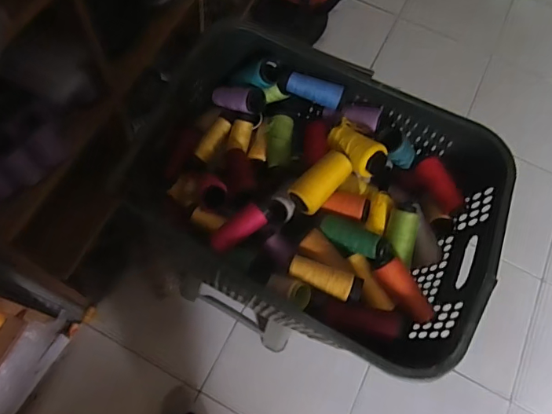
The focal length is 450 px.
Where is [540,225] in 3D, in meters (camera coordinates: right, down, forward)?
(0.856, 0.057, 1.524)

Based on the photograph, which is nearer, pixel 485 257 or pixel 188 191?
pixel 485 257

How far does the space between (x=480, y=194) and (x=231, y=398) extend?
2.925ft

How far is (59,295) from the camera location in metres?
1.149

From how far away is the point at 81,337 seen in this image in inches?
48.96

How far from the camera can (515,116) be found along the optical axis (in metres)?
1.706

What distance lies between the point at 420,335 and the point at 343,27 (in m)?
1.318

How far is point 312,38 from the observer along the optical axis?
171.7cm

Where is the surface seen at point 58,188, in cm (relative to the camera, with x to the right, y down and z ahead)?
(-45.4, -3.8, 91.2)

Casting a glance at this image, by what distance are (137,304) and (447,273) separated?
0.885 m

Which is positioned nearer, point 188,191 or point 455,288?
point 455,288

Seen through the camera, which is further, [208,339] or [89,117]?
[208,339]

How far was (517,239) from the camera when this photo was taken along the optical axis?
1511 mm

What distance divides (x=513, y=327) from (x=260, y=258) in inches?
43.16

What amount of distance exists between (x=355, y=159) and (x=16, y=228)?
595 millimetres

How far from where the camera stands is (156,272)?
130.2 cm

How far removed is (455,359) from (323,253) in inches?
8.56

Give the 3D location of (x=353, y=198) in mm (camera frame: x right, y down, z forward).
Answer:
(124, -14, 735)

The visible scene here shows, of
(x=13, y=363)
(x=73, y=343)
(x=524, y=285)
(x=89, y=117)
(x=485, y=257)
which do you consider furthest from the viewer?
(x=524, y=285)

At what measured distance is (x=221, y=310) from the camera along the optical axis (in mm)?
1314

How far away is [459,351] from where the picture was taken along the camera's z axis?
602 mm

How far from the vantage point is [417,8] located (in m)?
1.860

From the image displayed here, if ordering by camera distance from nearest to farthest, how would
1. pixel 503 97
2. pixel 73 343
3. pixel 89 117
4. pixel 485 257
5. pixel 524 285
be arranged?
pixel 485 257 → pixel 89 117 → pixel 73 343 → pixel 524 285 → pixel 503 97
